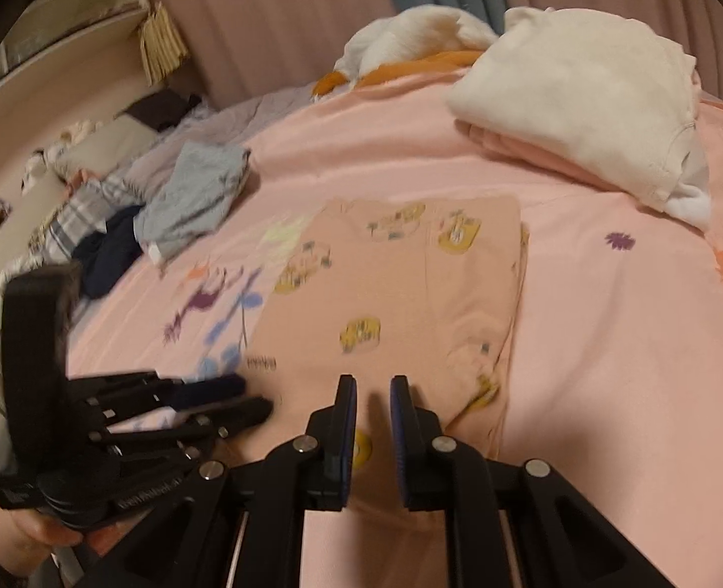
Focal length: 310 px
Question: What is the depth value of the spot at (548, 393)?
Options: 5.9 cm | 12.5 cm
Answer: 12.5 cm

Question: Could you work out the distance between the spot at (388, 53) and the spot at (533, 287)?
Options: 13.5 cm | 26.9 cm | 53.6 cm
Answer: 53.6 cm

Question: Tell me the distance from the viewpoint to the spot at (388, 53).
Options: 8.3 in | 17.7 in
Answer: 17.7 in

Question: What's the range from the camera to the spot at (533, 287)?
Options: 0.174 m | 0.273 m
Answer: 0.174 m

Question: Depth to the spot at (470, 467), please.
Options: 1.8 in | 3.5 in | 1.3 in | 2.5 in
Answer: 2.5 in

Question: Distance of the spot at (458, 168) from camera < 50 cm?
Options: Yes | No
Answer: Yes

